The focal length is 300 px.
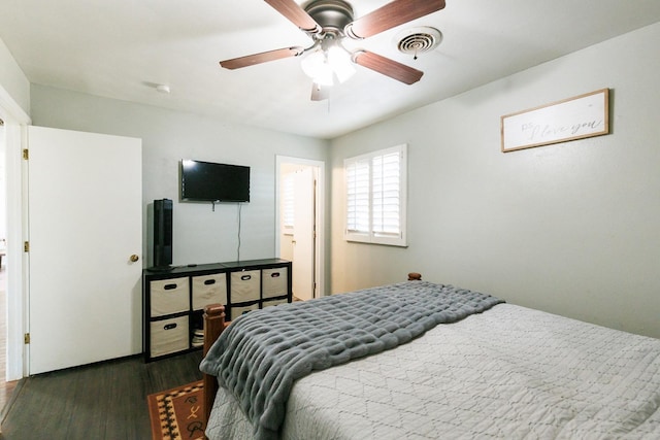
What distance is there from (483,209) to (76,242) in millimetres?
3516

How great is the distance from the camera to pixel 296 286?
191 inches

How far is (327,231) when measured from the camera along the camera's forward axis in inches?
172

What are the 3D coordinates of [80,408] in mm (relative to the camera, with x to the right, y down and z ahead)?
(-1687, 1278, 2010)

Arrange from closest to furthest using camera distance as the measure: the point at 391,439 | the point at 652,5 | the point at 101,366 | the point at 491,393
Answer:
the point at 391,439
the point at 491,393
the point at 652,5
the point at 101,366

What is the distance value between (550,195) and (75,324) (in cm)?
397

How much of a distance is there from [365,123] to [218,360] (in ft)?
9.83

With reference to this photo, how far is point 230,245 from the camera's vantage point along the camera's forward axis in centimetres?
358

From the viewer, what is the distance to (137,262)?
281 centimetres

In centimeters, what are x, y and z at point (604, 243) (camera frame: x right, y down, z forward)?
(178, 15, 192)

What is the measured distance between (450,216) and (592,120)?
123cm

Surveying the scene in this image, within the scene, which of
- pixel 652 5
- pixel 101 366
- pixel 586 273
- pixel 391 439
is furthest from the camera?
pixel 101 366

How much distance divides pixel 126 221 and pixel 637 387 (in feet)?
11.4

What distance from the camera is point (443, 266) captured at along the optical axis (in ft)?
9.45

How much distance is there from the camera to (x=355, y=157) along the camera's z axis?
388cm

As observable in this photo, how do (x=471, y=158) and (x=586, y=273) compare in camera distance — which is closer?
(x=586, y=273)

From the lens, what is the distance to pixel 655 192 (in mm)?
1735

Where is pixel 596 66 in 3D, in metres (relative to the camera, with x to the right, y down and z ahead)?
(1.74, -1.01, 1.94)

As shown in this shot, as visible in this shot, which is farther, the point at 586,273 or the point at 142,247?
the point at 142,247

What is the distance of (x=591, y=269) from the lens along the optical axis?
1.98m

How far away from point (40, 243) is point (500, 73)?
13.0 ft

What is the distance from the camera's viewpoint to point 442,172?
2.88 metres

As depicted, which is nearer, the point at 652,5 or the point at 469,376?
the point at 469,376
